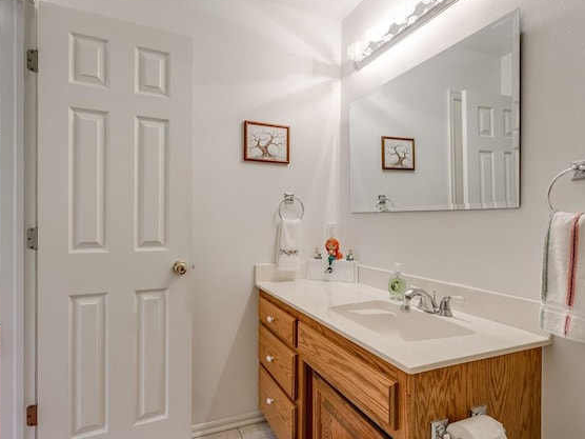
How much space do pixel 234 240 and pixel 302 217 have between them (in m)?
0.46

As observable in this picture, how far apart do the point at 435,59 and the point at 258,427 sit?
213 centimetres

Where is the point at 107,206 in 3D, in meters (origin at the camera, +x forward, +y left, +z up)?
(1.56, 0.82, 0.06)

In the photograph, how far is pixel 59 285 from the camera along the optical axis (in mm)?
1499

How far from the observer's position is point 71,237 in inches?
59.8

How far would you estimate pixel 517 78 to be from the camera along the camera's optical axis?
123 centimetres

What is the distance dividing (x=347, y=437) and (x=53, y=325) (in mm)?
1271

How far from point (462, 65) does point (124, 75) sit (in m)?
1.46

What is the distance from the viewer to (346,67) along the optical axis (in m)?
2.26

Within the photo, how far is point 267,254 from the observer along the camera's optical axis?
2.10m

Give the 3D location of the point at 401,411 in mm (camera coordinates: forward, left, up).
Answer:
(983, -304, -535)

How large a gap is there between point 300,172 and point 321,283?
2.28ft

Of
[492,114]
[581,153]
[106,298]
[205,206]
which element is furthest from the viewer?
[205,206]

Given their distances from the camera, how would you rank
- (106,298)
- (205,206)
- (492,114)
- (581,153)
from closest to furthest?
1. (581,153)
2. (492,114)
3. (106,298)
4. (205,206)

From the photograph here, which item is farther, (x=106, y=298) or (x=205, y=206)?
(x=205, y=206)

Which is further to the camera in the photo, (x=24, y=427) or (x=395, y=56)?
(x=395, y=56)

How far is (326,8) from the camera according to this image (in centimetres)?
218

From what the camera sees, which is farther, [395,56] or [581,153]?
[395,56]

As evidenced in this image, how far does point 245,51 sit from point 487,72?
1.33m

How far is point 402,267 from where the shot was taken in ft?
5.82

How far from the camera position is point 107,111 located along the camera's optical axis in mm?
1560

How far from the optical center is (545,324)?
1.05m

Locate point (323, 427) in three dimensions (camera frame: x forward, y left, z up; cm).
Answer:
(140, -12, -82)
